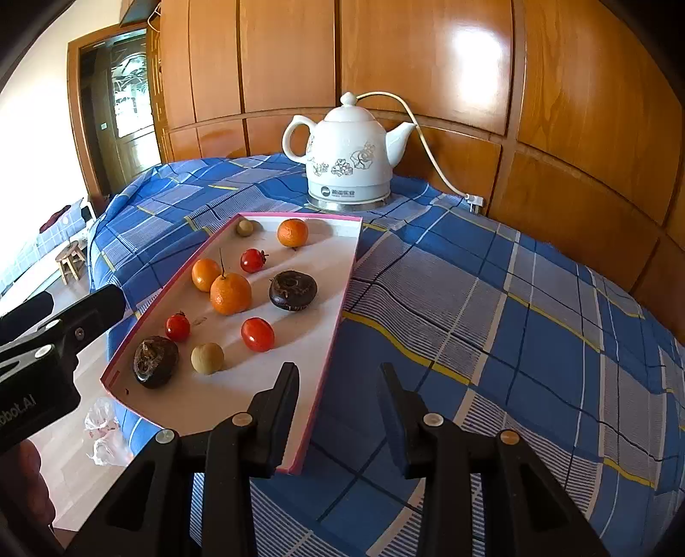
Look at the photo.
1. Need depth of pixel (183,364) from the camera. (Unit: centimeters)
About 20 cm from the camera.
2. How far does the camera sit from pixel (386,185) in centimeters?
Approximately 42 cm.
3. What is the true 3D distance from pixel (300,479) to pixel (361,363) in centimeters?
That's roughly 10 cm.
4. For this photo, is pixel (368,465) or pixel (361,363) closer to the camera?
pixel (368,465)
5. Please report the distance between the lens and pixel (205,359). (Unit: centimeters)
19 cm or so.
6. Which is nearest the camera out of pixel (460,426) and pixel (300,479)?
That would be pixel (300,479).
